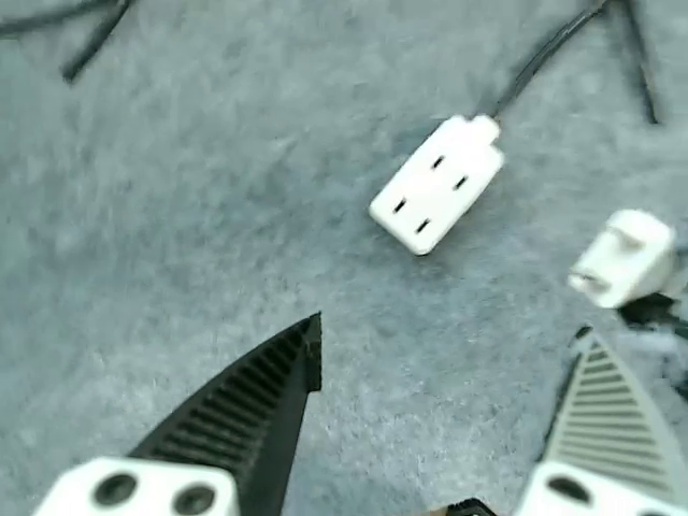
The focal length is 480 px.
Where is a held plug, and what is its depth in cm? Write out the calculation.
Location: (626, 259)
Edges: (598, 306), (662, 222)
Size in the image = sqrt((662 - 598)^2 + (306 - 222)^2) = 106 px
Actual size ≈ 2.5 cm
Distance = focal length * actual size / size in the image = 480 * 2.5 / 106 = 11.3 cm
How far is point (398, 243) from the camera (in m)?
0.209
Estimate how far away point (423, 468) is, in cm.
22.1
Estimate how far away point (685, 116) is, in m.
0.190
